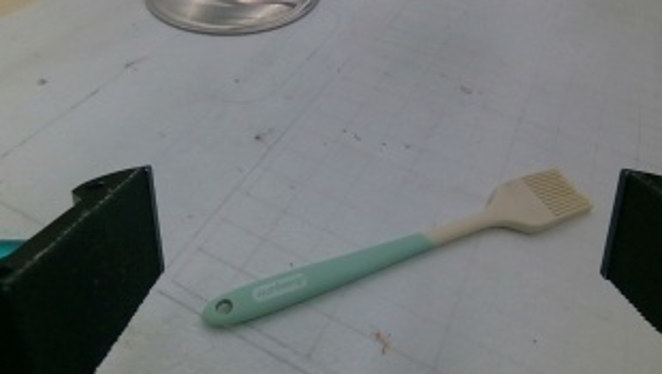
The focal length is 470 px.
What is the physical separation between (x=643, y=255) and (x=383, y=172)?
0.19 metres

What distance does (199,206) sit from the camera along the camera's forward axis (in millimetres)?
241

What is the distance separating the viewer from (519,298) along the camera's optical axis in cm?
21.5

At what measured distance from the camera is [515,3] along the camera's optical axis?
40.2cm

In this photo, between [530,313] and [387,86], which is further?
[387,86]

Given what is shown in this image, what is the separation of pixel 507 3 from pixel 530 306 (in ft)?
0.97

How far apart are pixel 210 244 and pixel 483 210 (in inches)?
5.54

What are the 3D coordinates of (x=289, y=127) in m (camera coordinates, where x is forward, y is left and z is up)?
(0.284, 0.025, 0.037)

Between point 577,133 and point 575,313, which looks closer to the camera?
point 575,313

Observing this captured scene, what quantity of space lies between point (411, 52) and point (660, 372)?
245 millimetres

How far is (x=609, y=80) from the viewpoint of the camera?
0.33m

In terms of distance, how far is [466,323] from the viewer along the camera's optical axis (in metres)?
0.21

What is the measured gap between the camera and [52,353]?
0.211ft

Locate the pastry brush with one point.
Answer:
(396, 253)

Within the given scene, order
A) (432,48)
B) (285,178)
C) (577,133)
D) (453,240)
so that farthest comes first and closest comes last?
(432,48), (577,133), (285,178), (453,240)

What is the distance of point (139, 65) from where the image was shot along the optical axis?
12.52 inches

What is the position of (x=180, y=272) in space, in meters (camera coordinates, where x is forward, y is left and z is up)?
(0.216, 0.069, -0.039)

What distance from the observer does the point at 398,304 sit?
210 millimetres
